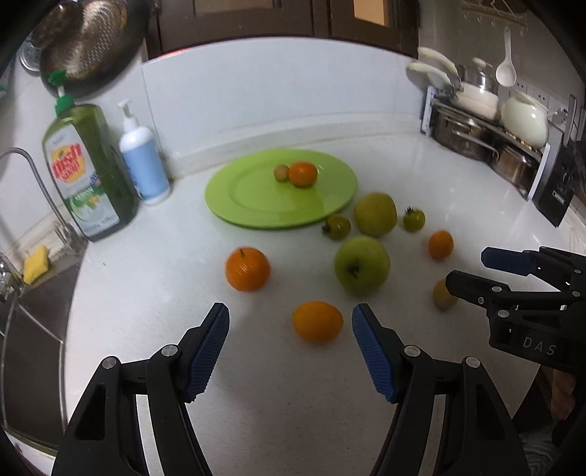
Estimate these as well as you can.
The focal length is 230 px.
Edge to edge, how wide is the orange at (318, 321) in metres? Answer in JSON.

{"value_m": 0.037}

Is the green plate or the small green fruit at (375, 212) the nearer one? Answer in JSON.

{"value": "small green fruit"}

How far does the orange at (318, 321) lie from the point of view of this shot in metres? Answer in JSON.

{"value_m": 0.154}

